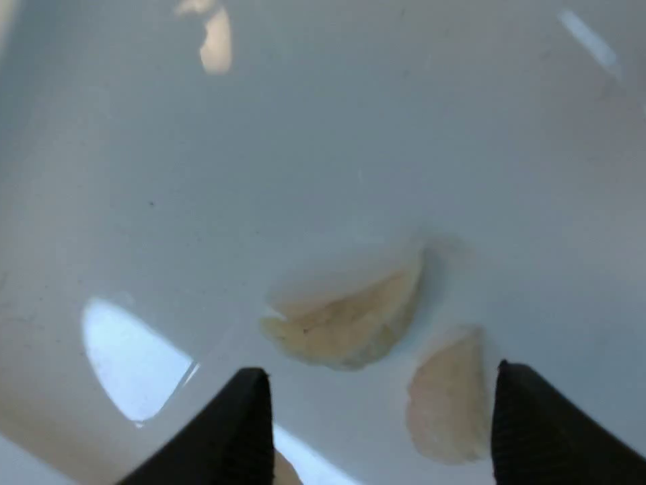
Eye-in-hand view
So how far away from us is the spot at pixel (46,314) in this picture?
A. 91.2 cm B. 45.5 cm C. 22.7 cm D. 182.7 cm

C

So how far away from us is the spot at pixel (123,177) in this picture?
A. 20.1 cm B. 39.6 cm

A

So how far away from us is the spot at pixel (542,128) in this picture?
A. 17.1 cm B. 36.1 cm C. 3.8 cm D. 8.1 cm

A

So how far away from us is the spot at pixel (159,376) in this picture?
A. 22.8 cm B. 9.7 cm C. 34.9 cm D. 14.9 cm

A

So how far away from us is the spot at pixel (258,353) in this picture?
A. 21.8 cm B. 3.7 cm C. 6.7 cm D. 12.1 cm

A

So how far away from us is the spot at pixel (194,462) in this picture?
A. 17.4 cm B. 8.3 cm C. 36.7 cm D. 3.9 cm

B

